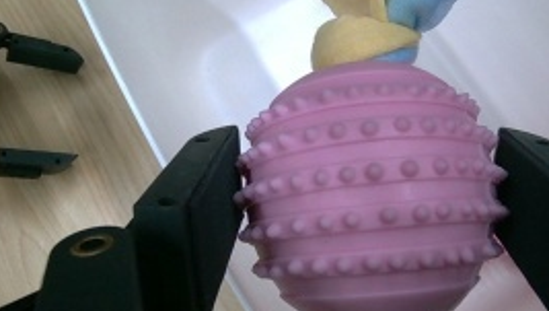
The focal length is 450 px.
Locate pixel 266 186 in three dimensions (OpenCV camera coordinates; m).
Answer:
(-0.001, 0.006, 0.085)

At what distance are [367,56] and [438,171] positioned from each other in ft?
0.104

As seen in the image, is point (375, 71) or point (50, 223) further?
point (50, 223)

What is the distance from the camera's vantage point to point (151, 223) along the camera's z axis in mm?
74

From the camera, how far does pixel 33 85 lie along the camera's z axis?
0.318 meters

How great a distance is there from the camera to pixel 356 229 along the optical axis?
0.246 ft

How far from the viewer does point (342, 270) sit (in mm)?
75

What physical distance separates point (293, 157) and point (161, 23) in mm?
197

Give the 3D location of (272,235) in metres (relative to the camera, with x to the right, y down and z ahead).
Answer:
(0.000, 0.015, 0.082)

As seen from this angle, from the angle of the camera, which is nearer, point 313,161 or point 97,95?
point 313,161

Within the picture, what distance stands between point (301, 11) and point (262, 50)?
0.039 metres

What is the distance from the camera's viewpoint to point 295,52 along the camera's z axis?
0.978 feet

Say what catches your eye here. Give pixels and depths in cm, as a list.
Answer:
- pink bumpy ball (369,196): 7.6 cm

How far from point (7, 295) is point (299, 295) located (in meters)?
0.264

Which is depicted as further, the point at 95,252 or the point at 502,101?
the point at 502,101

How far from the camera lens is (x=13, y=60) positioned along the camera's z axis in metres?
0.293

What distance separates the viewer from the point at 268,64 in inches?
11.75

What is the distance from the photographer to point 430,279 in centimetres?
7.6
